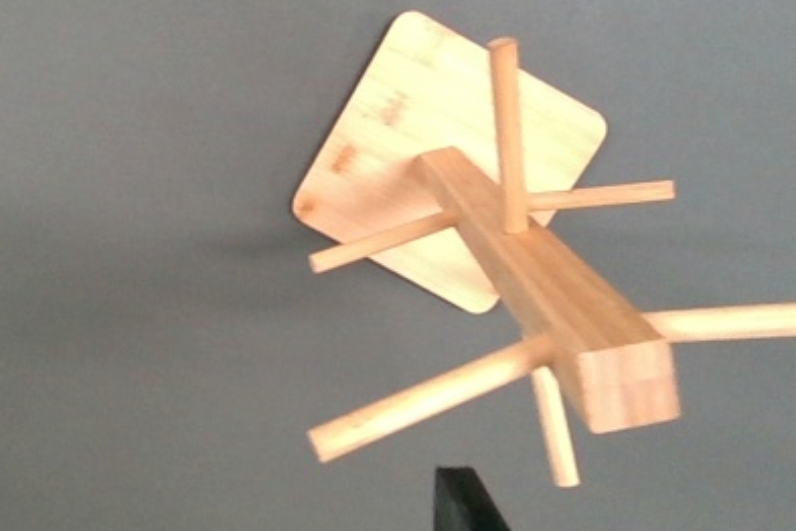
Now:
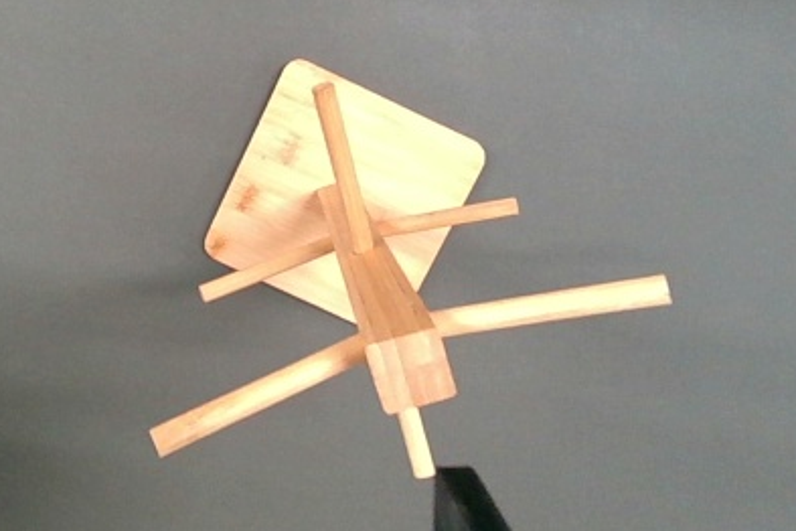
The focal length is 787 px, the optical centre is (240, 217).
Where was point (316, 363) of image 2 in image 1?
[497, 366]
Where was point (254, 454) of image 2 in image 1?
hidden
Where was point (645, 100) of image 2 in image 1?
[789, 78]
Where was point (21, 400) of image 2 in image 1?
[84, 356]
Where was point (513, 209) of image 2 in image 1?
[669, 193]
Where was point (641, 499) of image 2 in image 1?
[732, 503]
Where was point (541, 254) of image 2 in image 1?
[654, 239]
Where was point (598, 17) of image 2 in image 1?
out of view
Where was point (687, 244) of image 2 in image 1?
out of view
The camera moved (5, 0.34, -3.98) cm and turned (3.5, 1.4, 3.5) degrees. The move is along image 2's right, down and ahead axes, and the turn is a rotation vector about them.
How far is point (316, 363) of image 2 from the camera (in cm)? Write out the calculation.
In image 1: (497, 366)
Lens distortion: small
With the camera's turn undone = (497, 366) rotated by (-3.5, -1.4, -3.5) degrees = (489, 399)
Parallax in x = 489 − 316 = 173 px
Pixels from centre = 489 − 240 = 249 px
Depth = (focal length × move right − pixels from centre × move ahead) ÷ parallax = (787 × 5 − 249 × (-3.98)) ÷ 173 = (3935 − (-991.02)) ÷ 173 = 4926.02 ÷ 173 = 28.5 cm
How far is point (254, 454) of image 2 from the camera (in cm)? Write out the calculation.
In image 1: hidden, so can't triangulate
Depth ≈ 62.6 cm
